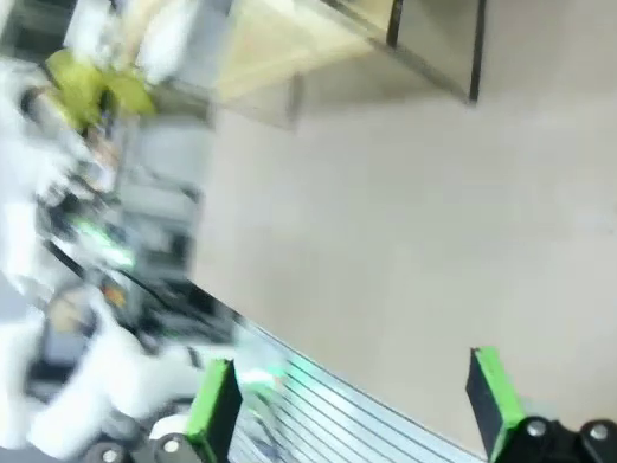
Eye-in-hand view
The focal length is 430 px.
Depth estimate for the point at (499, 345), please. roughly 40.8 centimetres
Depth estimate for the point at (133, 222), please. roughly 236.9 centimetres
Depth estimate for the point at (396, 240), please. roughly 55.2 centimetres
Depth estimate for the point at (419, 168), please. roughly 53.4 centimetres
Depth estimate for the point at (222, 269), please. roughly 95.7 centimetres
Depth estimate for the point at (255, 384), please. roughly 94.8 centimetres
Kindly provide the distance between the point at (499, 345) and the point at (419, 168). roughly 24.5 centimetres
